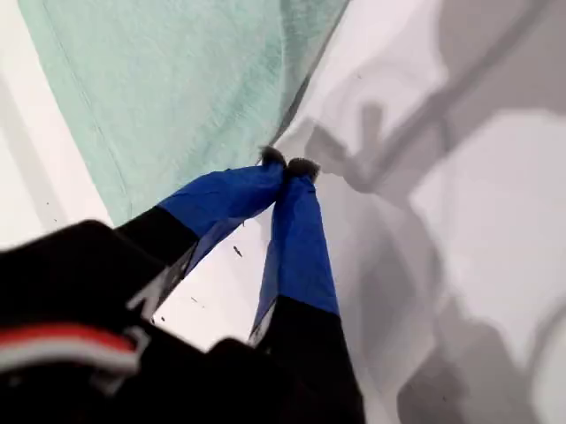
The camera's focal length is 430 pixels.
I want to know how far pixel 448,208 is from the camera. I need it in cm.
15.2 cm

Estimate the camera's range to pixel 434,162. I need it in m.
0.151 m

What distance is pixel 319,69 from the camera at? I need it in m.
0.169 m

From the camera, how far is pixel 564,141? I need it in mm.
129 mm

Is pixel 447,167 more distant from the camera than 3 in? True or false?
true

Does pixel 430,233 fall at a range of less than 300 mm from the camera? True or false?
true

